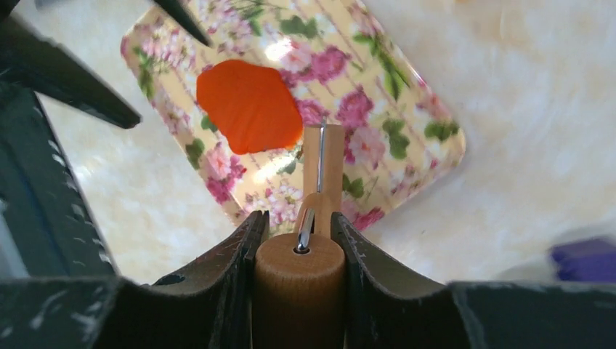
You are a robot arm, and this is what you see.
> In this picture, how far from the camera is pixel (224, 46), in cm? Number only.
30.8
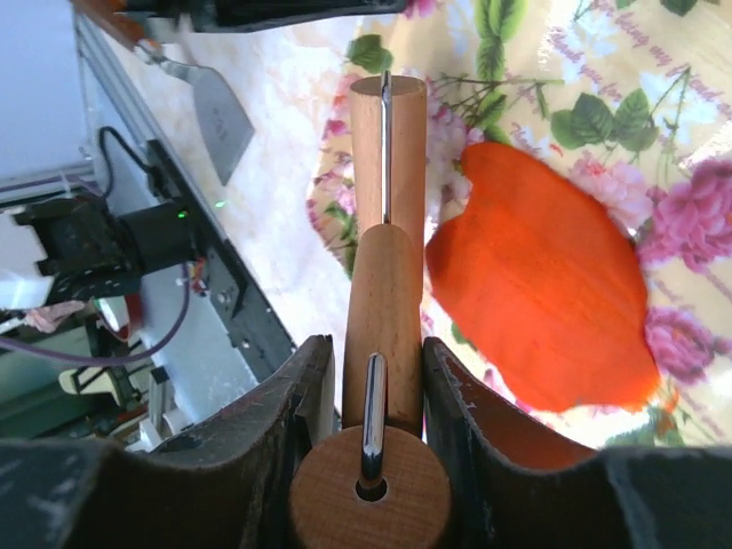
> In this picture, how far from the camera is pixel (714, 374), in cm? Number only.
16.1
